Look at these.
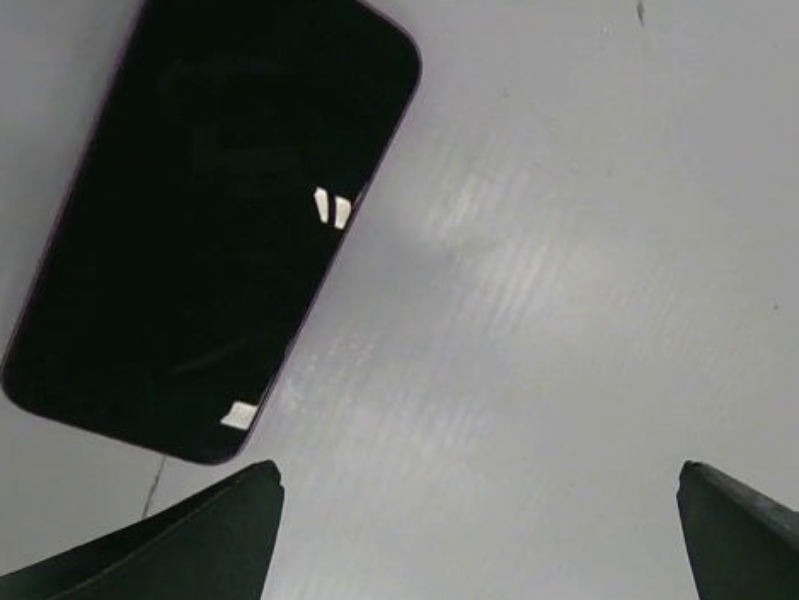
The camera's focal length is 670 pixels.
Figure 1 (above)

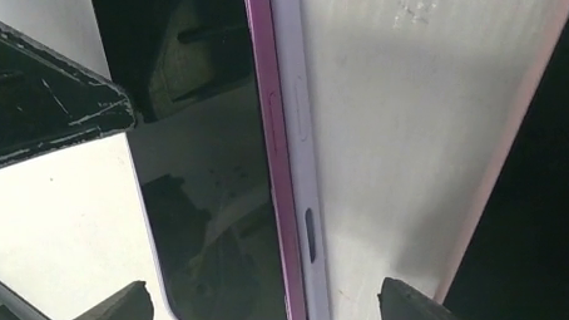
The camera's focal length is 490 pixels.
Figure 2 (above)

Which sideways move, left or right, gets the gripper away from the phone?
Right.
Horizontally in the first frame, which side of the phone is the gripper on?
Right.
